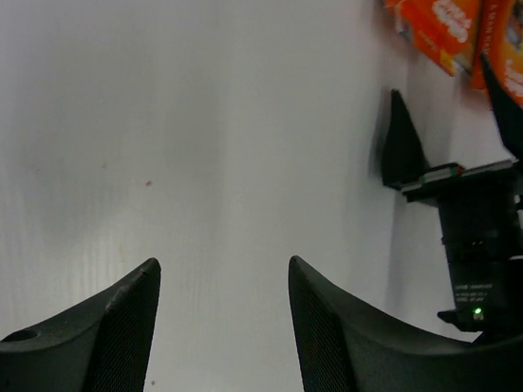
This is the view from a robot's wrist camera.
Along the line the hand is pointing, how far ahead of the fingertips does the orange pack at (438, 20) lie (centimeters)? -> 24.7 centimeters
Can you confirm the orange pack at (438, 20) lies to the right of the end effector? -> yes
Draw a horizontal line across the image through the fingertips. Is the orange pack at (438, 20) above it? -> yes
